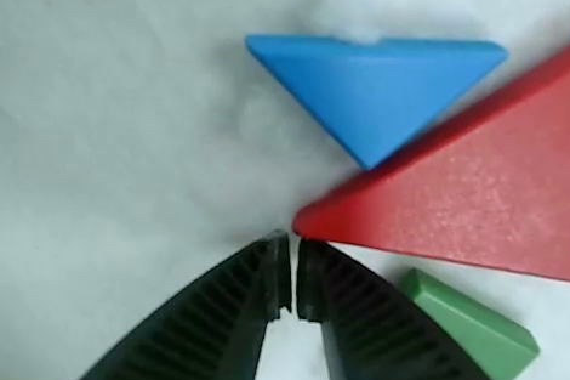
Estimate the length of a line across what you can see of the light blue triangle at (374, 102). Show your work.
Physical span ~ 2.4 cm
Edge pixels: (373, 167), (376, 42)
Span in pixels = sqrt((376 - 373)**2 + (167 - 42)**2) = 125 px
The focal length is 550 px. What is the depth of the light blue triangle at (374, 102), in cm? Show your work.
Distance = focal length * physical span / span in pixels = 550 * 2.4 / 125 = 10.6 cm
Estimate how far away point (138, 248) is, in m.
0.12
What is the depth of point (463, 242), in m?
0.12
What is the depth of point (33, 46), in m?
0.11
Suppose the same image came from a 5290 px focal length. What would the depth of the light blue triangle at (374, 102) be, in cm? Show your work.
Distance = focal length * physical span / span in pixels = 5290 * 2.4 / 125 = 101.6 cm
